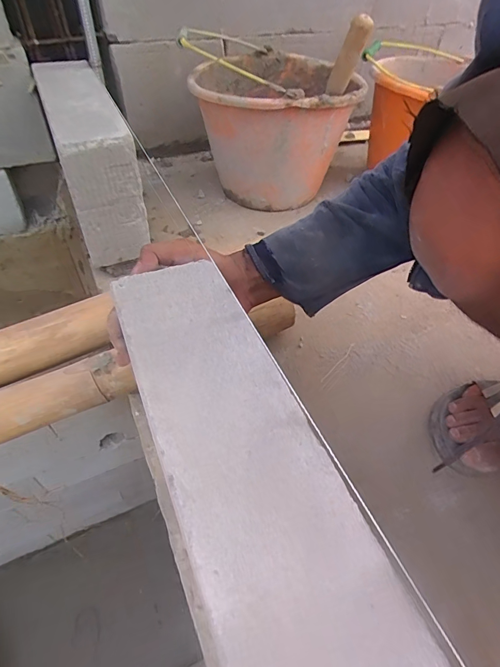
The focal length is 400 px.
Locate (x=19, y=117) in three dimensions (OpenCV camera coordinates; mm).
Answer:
(-446, -419, 769)

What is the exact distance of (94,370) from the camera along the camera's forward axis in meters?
0.470

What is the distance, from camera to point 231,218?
78.7 cm

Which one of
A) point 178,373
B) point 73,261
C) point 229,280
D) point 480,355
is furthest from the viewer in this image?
point 73,261

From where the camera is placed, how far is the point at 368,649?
190 millimetres

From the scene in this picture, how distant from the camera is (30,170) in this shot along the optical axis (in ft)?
3.067

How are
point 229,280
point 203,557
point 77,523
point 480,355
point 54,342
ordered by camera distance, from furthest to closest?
point 77,523
point 480,355
point 54,342
point 229,280
point 203,557

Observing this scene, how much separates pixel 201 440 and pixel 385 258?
0.297 metres

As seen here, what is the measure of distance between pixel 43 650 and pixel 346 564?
2373 millimetres

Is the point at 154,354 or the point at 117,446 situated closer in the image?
the point at 154,354

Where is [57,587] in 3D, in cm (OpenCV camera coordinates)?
(-96.0, 126.7, 198.1)

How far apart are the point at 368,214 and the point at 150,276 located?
22.7 cm

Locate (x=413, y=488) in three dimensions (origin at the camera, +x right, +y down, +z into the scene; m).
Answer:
(0.183, 0.173, 0.443)

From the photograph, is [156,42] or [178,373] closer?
[178,373]

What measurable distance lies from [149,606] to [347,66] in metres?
2.428

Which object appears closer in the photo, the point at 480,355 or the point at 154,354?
the point at 154,354

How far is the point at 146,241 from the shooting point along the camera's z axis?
2.137ft

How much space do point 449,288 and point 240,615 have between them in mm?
218

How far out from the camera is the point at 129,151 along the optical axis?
1.774 ft

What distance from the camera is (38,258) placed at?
962 millimetres

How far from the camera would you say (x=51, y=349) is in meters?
0.506

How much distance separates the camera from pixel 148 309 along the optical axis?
0.336 meters

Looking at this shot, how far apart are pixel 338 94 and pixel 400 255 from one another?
1.336ft
